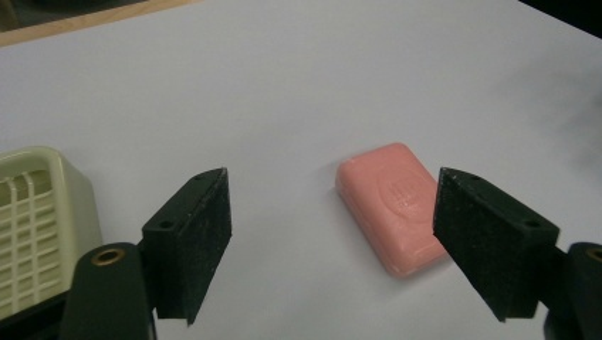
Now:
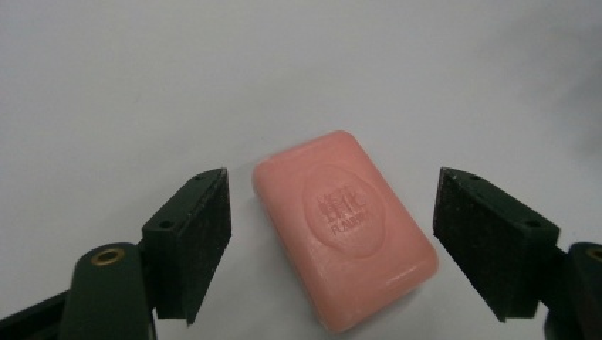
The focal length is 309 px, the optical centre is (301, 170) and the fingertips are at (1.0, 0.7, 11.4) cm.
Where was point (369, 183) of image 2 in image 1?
[421, 177]
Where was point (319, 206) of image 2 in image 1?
[389, 189]
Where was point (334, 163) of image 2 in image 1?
[396, 163]
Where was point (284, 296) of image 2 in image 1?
[360, 255]
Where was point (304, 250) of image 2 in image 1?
[381, 217]
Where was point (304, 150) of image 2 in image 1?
[375, 154]
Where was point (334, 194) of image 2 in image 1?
[398, 183]
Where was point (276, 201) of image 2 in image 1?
[358, 186]
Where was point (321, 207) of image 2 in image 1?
[391, 190]
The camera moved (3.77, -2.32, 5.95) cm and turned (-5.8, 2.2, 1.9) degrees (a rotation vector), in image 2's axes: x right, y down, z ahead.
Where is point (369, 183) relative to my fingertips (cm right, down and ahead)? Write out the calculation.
In image 1: (421, 177)
Lens distortion: small
Without the rotation = (421, 177) rotated by (5.8, -2.2, -1.9) degrees = (408, 142)
Parallax in y = 142 - 183 = -41 px
Pixels from centre = 142 - 170 = -28 px
Depth = (focal length * move down - pixels from centre * move ahead) / parallax = (309 * (-2.32) - (-28) * 5.95) / (-41) = (-716.88 - (-166.6)) / (-41) = -550.28 / (-41) = 13.4 cm
Right of the camera = (x - centre x) * depth / focal length = (369 - 301) * 13.4 / 309 = 2.9 cm
Down from the camera = (y - centre y) * depth / focal length = (183 - 170) * 13.4 / 309 = 0.6 cm
Offset = (right, down, depth) - fingertips = (2.9, 0.6, 13.4) - (1.0, 0.7, 11.4) = (1.9, -0.1, 2.0) cm
Between the fingers? no
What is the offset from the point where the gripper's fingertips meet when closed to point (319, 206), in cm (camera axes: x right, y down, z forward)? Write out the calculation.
In image 1: (389, 189)
Lens distortion: small
Without the rotation = (389, 189) rotated by (5.8, -2.2, -1.9) degrees = (376, 155)
Parallax in x = 376 - 319 = 57 px
Pixels from centre = 376 - 301 = 75 px
Depth = (focal length * move right - pixels from centre * move ahead) / parallax = (309 * 3.77 - 75 * 5.95) / 57 = (1164.93 - 446.25) / 57 = 718.68 / 57 = 12.6 cm
Right of the camera = (x - centre x) * depth / focal length = (319 - 301) * 12.6 / 309 = 0.7 cm
Down from the camera = (y - centre y) * depth / focal length = (206 - 170) * 12.6 / 309 = 1.5 cm
Offset = (right, down, depth) - fingertips = (0.7, 1.5, 12.6) - (1.0, 0.7, 11.4) = (-0.3, 0.8, 1.2) cm
Between the fingers? maybe
